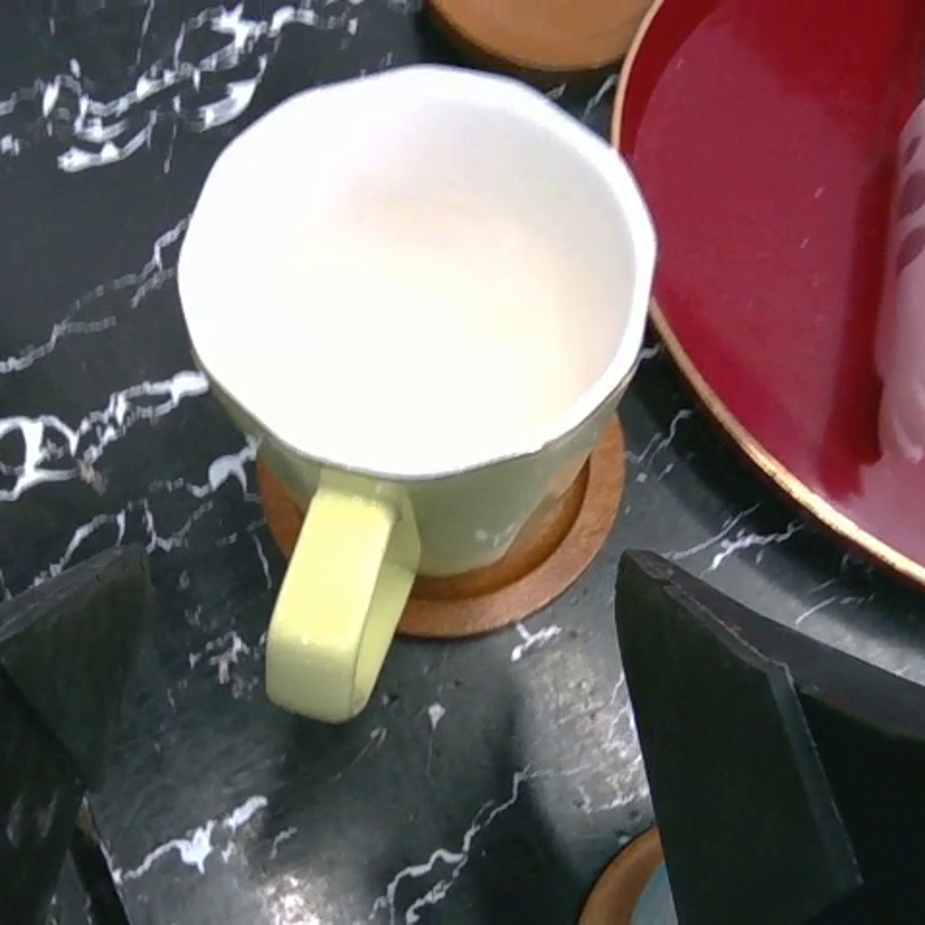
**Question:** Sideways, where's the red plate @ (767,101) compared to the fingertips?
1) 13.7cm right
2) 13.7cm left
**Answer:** 1

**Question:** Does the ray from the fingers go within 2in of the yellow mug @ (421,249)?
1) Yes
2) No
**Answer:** 1

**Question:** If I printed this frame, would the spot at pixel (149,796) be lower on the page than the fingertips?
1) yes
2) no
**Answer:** 1

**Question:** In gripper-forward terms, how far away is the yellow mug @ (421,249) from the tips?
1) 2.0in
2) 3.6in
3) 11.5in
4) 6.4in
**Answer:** 1

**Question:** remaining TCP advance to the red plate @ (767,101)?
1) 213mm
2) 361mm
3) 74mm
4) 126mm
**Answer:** 1

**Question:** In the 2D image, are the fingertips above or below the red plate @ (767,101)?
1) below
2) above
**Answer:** 1

